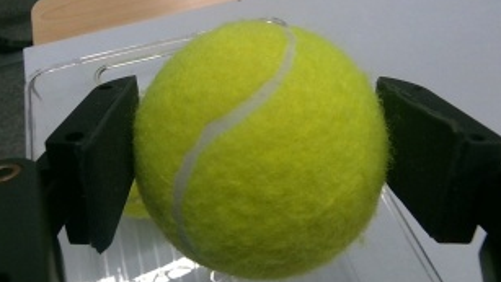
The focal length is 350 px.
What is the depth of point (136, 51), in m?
0.213
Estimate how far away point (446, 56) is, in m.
0.305
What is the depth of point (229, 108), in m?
0.079
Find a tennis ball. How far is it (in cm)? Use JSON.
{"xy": [260, 134], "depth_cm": 7.6}
